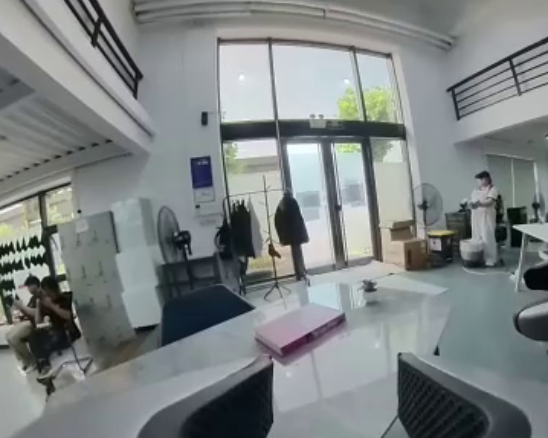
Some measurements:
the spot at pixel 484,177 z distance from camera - 274 centimetres.
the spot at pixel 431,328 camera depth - 49 centimetres.
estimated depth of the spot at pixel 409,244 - 344 centimetres.
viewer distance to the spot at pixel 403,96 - 404 centimetres.
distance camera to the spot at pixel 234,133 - 383 centimetres.
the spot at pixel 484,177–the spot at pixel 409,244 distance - 173 centimetres.
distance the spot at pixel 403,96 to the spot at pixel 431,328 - 506 centimetres.
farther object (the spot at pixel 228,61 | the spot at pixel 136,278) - The spot at pixel 228,61.
